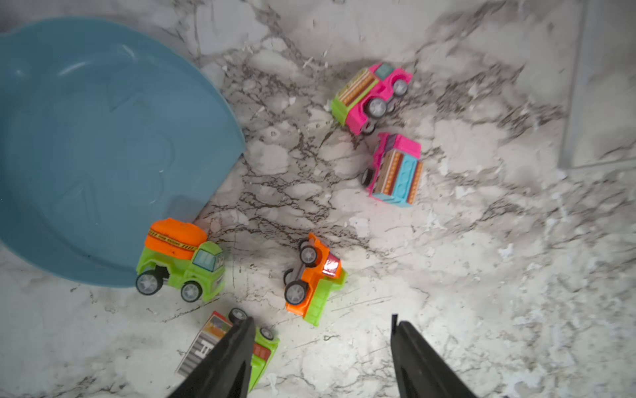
wrist cam says up or down from the gripper axis for the flat blue dish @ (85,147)? Answer: up
Which way is the orange-and-green mixer from the gripper, left or right? Answer: left
how much to nudge the hand left or right for the flat blue dish
In centimetres, please. Answer: 15 centimetres left
What's the straight-line gap from fingertip to the orange truck, in centimetres? Answer: 5 centimetres
How far ahead, along the approach direction, is the orange-and-green mixer from the gripper fingers, in centimetres? Answer: 4 centimetres
